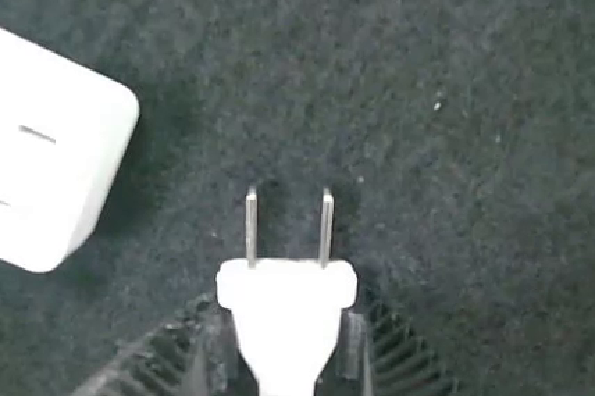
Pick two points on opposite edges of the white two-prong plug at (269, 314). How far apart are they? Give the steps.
Actual span ≈ 2.3 cm
Edges: (218, 297), (336, 338)
Span in pixels = √((336 - 218)² + (338 - 297)²) = 125 px
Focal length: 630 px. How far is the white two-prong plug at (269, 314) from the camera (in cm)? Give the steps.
Distance from the camera = focal length · actual span / span in pixels = 630 · 2.3 / 125 = 11.6 cm
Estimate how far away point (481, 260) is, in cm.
11.6
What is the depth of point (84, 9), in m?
0.10
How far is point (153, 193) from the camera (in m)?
0.11
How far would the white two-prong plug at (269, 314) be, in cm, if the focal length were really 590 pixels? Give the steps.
Distance from the camera = focal length · actual span / span in pixels = 590 · 2.3 / 125 = 10.9 cm
